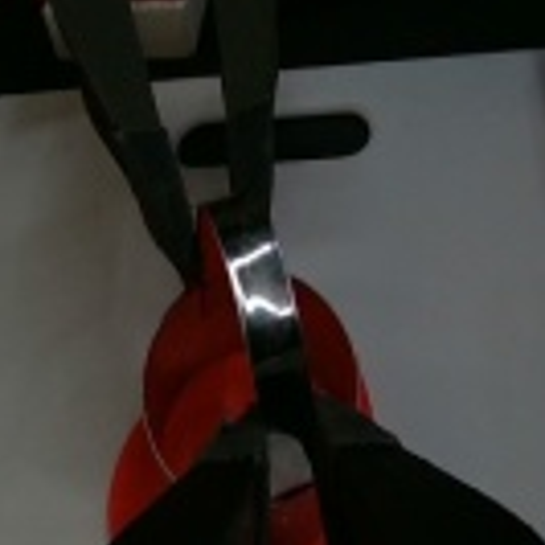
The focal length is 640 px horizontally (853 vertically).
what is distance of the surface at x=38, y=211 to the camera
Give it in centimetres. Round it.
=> 27 cm
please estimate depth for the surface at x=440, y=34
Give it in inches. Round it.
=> 12 in
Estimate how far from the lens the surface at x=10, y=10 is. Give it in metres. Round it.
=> 0.35 m
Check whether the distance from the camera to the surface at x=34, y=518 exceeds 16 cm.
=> yes
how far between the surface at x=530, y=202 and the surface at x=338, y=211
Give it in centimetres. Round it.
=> 7 cm
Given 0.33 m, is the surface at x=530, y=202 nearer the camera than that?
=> yes
